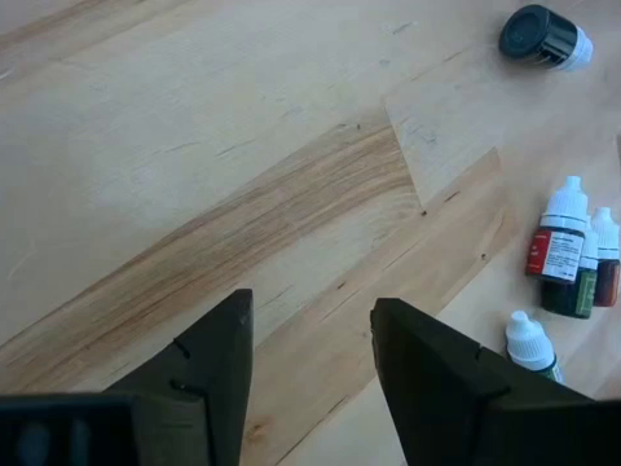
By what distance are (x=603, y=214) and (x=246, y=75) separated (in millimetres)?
192

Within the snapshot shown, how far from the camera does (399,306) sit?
0.099 metres

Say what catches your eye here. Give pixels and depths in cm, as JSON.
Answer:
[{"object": "red-labelled bottle", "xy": [562, 244], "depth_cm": 18.8}]

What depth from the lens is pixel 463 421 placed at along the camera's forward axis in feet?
0.219

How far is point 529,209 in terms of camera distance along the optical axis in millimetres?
197

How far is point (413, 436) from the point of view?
0.083 metres

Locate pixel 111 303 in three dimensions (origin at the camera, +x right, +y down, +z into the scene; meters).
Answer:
(-0.050, 0.018, 0.102)

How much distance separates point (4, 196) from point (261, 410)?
94 millimetres

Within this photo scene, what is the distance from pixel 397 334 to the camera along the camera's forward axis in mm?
89

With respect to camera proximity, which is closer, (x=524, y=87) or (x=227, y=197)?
(x=227, y=197)

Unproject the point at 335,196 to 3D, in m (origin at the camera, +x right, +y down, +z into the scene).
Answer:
(0.008, -0.012, 0.136)

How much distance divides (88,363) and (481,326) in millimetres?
157

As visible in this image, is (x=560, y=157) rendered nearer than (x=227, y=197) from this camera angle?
No

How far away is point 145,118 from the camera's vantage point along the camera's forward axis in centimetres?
10.1

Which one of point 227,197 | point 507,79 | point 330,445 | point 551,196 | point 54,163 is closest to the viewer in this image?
point 54,163

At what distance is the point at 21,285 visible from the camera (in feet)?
0.297

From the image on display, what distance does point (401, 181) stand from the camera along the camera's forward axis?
0.151 m

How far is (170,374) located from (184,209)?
0.187ft
